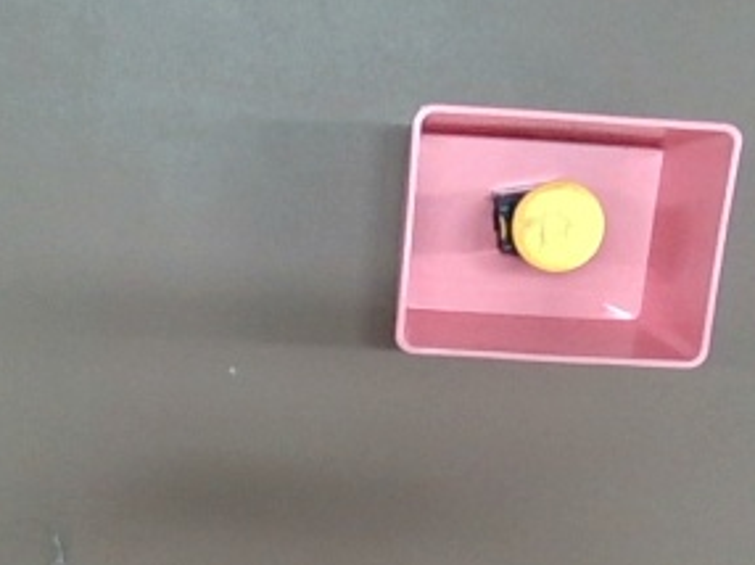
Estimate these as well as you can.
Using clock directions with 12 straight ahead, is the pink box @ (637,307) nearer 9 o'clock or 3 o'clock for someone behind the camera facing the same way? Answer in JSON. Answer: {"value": "3 o'clock"}
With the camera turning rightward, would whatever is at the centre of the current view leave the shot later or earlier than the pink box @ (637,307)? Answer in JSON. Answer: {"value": "earlier"}
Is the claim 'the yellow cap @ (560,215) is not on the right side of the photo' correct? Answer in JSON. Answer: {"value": "no"}
